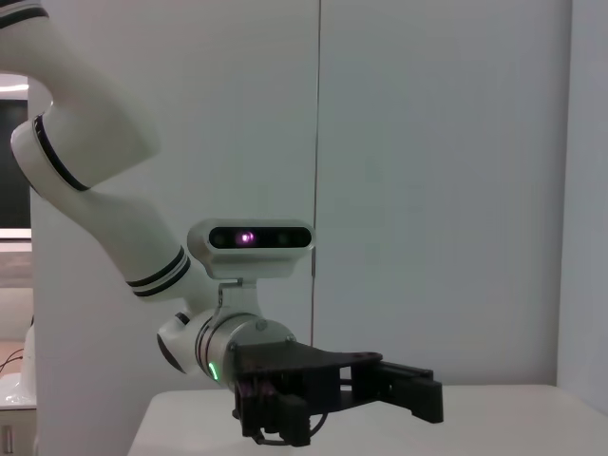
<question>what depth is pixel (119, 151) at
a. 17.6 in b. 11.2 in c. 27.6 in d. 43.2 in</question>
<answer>a</answer>
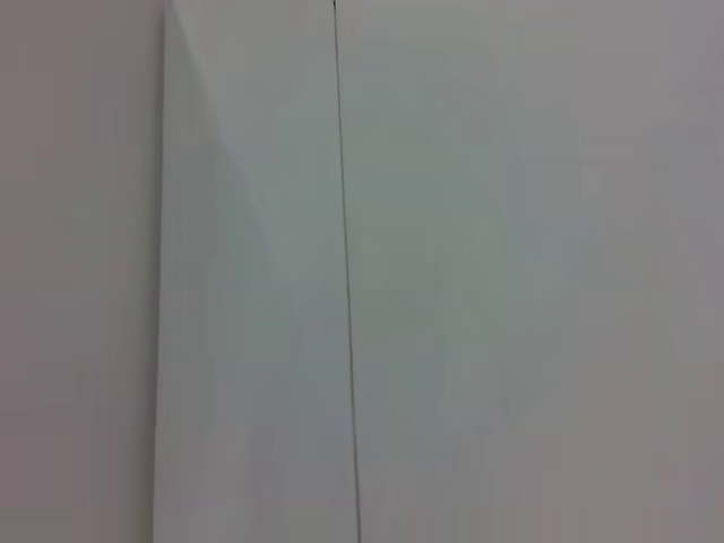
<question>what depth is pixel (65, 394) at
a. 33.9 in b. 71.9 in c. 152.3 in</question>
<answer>a</answer>
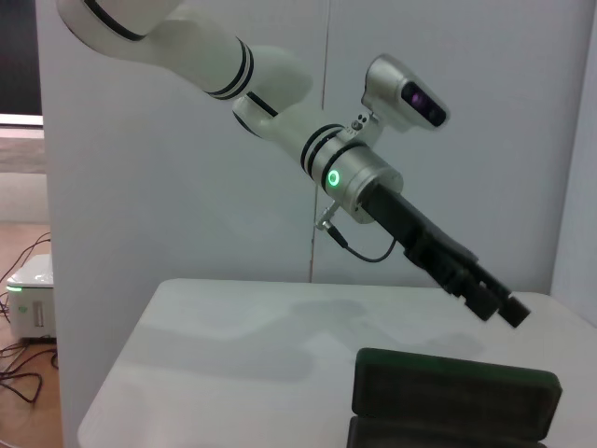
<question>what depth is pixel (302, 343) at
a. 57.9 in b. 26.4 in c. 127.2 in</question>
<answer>b</answer>
